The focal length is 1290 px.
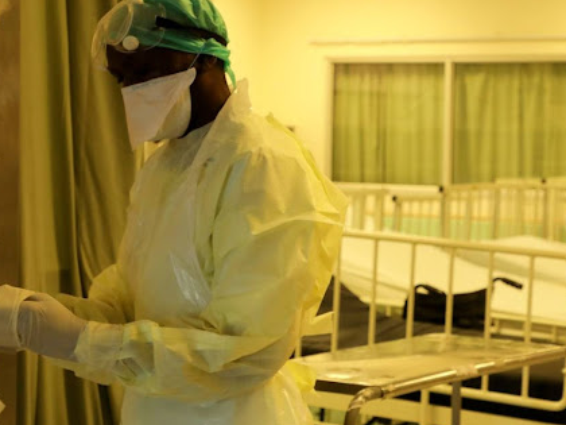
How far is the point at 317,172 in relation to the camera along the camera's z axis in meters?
2.23

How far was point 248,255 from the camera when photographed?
6.59 ft

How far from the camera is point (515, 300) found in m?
5.49

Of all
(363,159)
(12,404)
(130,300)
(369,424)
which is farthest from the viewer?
(363,159)

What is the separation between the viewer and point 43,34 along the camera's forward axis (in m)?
3.10

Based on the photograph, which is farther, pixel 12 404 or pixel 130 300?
pixel 12 404

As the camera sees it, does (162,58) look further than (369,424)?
No

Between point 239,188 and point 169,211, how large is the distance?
0.51 feet

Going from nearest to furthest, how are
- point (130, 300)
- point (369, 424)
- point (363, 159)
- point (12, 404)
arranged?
point (130, 300) < point (12, 404) < point (369, 424) < point (363, 159)

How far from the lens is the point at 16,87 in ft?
9.16

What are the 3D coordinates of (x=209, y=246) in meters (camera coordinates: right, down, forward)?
(-0.12, 0.06, 2.11)

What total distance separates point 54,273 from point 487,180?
6691mm

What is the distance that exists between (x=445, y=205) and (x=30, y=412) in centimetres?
359

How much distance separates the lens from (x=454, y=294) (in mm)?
5148

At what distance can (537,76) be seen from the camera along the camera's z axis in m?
9.18

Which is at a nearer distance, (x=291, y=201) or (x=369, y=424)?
(x=291, y=201)

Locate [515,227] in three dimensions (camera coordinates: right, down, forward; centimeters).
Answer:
(143, 9, 794)

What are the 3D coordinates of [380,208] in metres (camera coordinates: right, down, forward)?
(0.47, -0.02, 6.26)

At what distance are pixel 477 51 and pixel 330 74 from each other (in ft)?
4.04

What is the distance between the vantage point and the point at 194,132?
7.21 feet

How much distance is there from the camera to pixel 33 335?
6.61 ft

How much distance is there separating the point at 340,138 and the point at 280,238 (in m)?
8.08

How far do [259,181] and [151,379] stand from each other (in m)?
0.35
